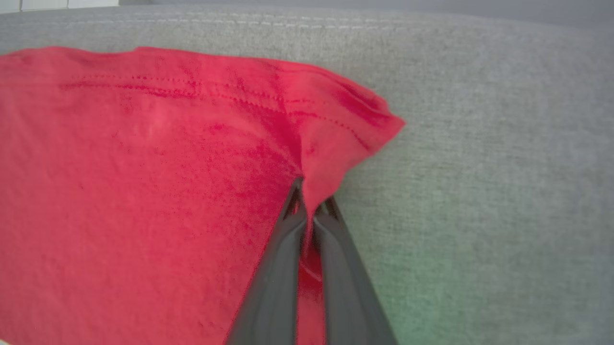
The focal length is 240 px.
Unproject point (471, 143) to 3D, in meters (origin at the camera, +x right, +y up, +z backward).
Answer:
(0.078, 0.012, -0.109)

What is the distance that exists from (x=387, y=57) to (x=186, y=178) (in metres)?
0.123

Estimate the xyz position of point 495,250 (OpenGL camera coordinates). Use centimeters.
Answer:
(8.3, -3.6, -10.0)

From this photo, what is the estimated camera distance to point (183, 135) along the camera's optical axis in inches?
5.13

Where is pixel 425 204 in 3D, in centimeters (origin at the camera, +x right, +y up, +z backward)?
(5.4, -1.6, -10.6)

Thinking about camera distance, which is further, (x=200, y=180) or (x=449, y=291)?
(x=200, y=180)

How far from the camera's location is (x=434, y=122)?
112 mm

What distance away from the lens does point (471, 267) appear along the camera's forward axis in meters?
0.100

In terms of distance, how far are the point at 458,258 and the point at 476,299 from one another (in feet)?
0.061

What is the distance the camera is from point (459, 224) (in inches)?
4.07

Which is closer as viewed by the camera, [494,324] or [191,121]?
[494,324]

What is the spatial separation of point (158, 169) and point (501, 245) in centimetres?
17.0

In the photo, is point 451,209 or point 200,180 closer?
point 451,209

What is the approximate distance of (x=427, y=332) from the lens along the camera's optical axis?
9.8 cm

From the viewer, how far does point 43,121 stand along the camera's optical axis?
0.115 meters

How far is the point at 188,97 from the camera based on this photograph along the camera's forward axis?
13.1 cm

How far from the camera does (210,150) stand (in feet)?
0.431

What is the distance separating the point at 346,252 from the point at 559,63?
0.483ft

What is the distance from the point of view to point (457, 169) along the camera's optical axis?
0.107 metres

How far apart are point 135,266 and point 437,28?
7.74 inches

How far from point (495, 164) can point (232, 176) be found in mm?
126
